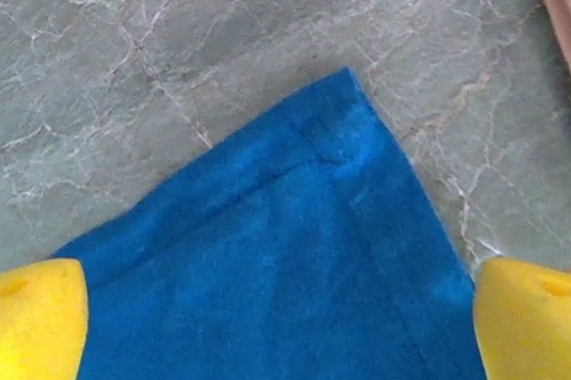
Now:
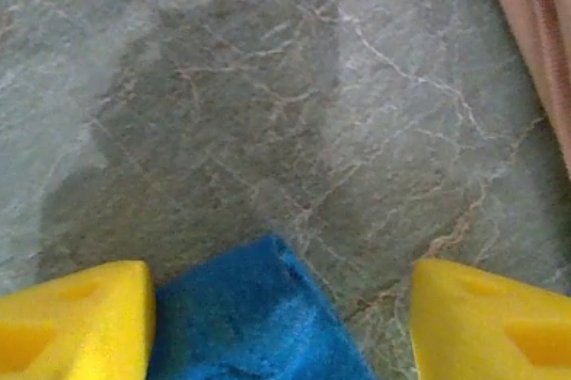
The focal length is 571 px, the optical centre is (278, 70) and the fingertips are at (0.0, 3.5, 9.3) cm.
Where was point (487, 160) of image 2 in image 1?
[501, 32]
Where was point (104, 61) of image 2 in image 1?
out of view
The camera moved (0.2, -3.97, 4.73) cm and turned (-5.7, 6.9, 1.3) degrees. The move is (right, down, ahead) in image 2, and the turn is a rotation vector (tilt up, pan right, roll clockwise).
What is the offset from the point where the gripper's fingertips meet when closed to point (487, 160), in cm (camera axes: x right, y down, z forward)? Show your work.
Match in image 1: (501, 32)
Lens distortion: small
Without the rotation = (501, 32) rotated by (5.7, -6.9, -1.3) degrees = (426, -27)
Disparity in y = -27 - 160 = -187 px
Pixels from centre = -27 - 70 = -97 px
Depth = (focal length * move down - pixels from centre * move ahead) / disparity = (571 * (-3.97) - (-97) * 4.73) / (-187) = (-2266.87 - (-458.81)) / (-187) = -1808.06 / (-187) = 9.7 cm
Right of the camera = (x - centre x) * depth / focal length = (487 - 278) * 9.7 / 571 = 3.6 cm
Down from the camera = (y - centre y) * depth / focal length = (160 - 70) * 9.7 / 571 = 1.5 cm
Offset = (right, down, depth) - fingertips = (3.6, 1.5, 9.7) - (0.0, 3.5, 9.3) = (3.6, -2.0, 0.4) cm
Would closing now pinch that exact spot? maybe
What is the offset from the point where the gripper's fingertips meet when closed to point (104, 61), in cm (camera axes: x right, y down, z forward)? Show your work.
Match in image 1: out of view, so can't triangulate
Estimated depth: about 9.2 cm
Right of the camera = (x - centre x) * depth / focal length = (104 - 278) * 9.2 / 571 = -2.8 cm
Down from the camera = (y - centre y) * depth / focal length = (61 - 70) * 9.2 / 571 = -0.1 cm
Offset = (right, down, depth) - fingertips = (-2.8, -0.1, 9.2) - (0.0, 3.5, 9.3) = (-2.8, -3.6, -0.1) cm
Would closing now pinch that exact spot? no
